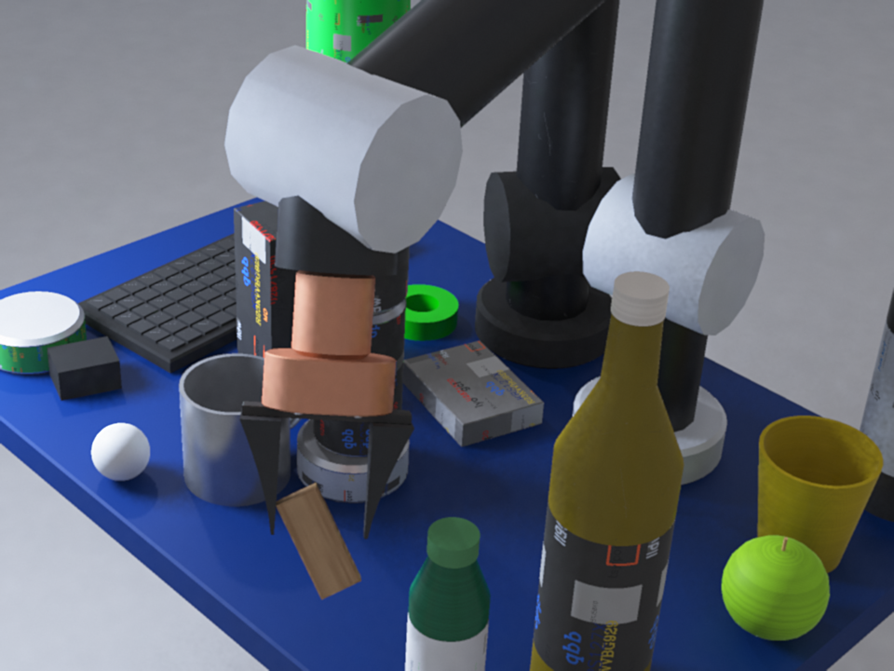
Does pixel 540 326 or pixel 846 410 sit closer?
pixel 540 326

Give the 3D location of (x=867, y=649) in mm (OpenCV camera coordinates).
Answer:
(531, 396, 1888)

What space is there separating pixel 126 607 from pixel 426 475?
864 mm

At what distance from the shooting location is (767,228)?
285.8 centimetres

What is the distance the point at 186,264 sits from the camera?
1377 millimetres

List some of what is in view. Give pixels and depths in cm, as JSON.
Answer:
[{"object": "mug", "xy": [222, 434], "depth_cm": 107.4}, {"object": "block", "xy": [84, 368], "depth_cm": 120.6}]

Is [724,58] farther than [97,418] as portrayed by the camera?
No

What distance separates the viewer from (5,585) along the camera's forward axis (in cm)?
190.9

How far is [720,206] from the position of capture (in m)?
1.059

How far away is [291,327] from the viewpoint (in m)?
1.181

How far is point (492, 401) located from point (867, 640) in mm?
921

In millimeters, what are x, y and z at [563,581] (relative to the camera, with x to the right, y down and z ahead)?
(69, 146, 886)

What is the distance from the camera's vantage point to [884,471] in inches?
43.90

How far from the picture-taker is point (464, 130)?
3174 millimetres

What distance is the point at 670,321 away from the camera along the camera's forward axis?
1.099 meters

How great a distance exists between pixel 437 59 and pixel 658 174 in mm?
262

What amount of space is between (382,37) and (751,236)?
1.171ft

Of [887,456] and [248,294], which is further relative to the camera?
[248,294]
